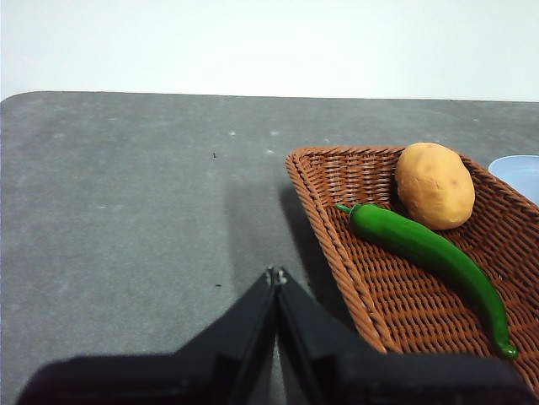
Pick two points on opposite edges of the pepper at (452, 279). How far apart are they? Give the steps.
Physical span ≈ 14.1 cm
Edge pixels: (362, 204), (507, 325)
Span in the image = sqrt((507 - 362)^2 + (325 - 204)^2) = 189 px
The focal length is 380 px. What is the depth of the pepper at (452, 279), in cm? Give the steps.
Depth = focal length * physical span / span in the image = 380 * 14.1 / 189 = 28.3 cm
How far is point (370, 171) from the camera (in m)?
0.402
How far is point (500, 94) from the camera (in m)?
0.836
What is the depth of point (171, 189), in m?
0.423
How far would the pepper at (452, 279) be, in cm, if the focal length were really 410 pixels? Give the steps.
Depth = focal length * physical span / span in the image = 410 * 14.1 / 189 = 30.6 cm
